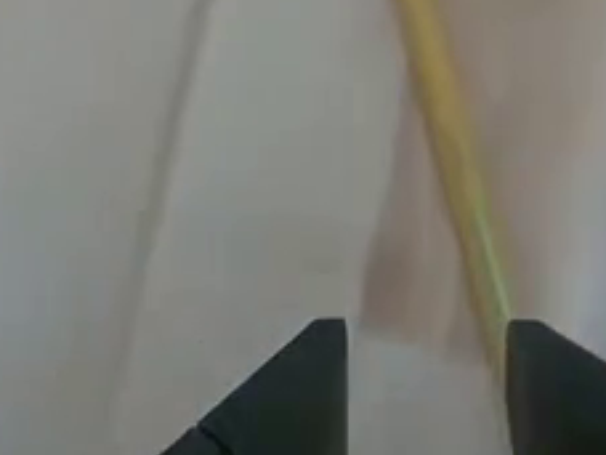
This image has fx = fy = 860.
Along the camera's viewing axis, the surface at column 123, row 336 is 6.8 inches out.
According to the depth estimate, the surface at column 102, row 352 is 6.8 inches from the camera.
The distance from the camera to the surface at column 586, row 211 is 6.5 inches.
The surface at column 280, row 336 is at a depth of 6.6 inches.
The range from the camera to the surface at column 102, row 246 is 6.9 inches.
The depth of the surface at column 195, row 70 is 7.1 inches.
